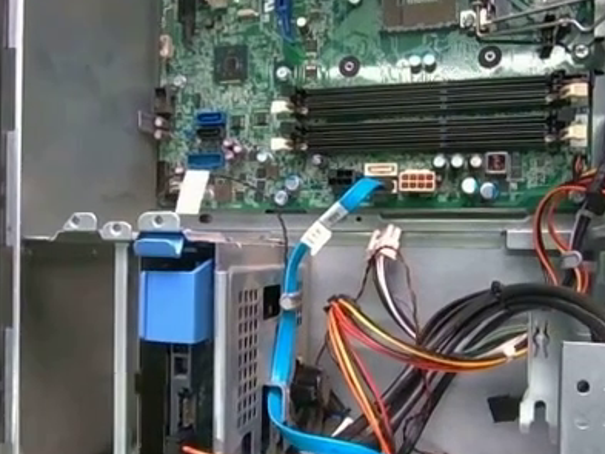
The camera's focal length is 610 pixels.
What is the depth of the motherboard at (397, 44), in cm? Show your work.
True size ≈ 24.3 cm
Opposite edges: (161, 43), (592, 46)
Apparent size = √((592 − 161)² + (46 − 43)²) = 431 px
Distance = focal length × true size / apparent size = 610 × 24.3 / 431 = 34.4 cm
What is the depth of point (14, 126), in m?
0.236
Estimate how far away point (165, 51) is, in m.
0.377
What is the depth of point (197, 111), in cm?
37.6
